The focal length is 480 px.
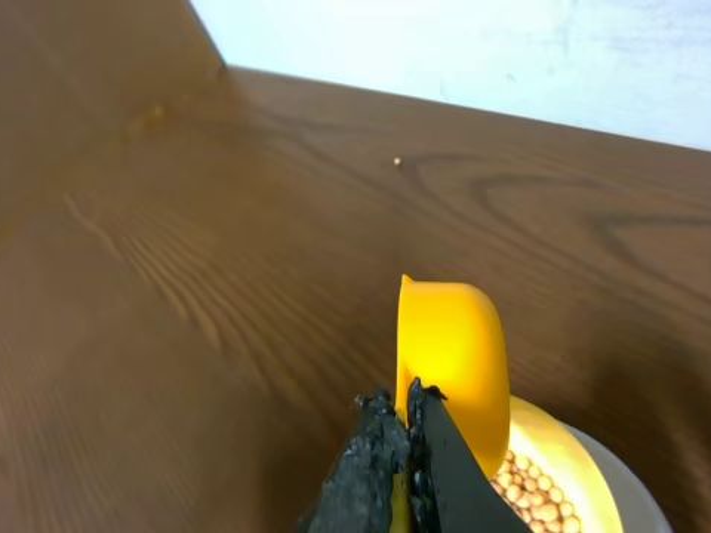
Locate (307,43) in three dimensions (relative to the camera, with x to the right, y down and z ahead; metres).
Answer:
(-0.062, -0.293, 0.633)

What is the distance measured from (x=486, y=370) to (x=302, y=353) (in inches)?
10.79

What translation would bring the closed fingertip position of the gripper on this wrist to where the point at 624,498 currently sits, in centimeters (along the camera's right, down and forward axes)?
(11.3, 6.9, 11.0)

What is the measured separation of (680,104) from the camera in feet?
1.138

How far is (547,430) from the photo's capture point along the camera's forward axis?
0.193 meters

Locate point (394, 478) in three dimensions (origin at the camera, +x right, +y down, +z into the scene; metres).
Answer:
(0.006, 0.031, 0.069)

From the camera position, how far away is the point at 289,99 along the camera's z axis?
67.2 cm

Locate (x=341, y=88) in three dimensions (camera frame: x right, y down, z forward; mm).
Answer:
(-17, -238, 641)

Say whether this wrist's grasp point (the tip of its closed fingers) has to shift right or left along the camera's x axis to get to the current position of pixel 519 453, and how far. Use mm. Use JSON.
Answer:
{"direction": "right", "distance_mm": 66}

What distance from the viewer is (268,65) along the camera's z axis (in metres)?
0.748

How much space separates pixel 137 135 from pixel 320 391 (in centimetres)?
61.3

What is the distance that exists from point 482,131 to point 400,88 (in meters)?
0.138

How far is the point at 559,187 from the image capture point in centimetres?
38.9

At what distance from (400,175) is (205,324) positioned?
232 mm

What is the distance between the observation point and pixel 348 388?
0.340m

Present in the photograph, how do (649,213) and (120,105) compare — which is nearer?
(649,213)

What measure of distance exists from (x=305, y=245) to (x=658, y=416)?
313 mm

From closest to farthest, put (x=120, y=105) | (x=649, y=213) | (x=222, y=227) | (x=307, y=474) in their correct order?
(x=307, y=474), (x=649, y=213), (x=222, y=227), (x=120, y=105)

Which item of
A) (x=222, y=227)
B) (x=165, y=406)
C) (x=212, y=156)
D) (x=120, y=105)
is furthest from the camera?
(x=120, y=105)

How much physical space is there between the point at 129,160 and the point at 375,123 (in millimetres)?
392

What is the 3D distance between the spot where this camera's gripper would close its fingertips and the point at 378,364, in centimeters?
25.2

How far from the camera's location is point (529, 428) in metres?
0.200

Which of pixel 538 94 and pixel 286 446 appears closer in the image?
pixel 286 446

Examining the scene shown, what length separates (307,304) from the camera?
0.408 metres

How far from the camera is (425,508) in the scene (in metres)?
0.061

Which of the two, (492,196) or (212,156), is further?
(212,156)

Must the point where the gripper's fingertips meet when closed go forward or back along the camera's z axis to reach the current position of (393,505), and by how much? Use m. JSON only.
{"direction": "back", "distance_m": 0.031}
